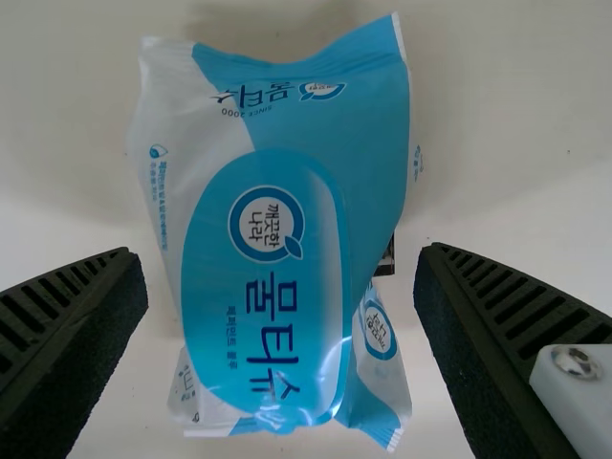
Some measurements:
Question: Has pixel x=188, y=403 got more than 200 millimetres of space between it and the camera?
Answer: No

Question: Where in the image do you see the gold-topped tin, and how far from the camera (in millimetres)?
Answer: I don't see a gold-topped tin.

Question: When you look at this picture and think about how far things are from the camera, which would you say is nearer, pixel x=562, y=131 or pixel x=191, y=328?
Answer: Pixel x=191, y=328

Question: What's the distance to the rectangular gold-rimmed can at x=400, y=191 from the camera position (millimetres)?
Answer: I'd need a view that shows the rectangular gold-rimmed can, and this one doesn't.

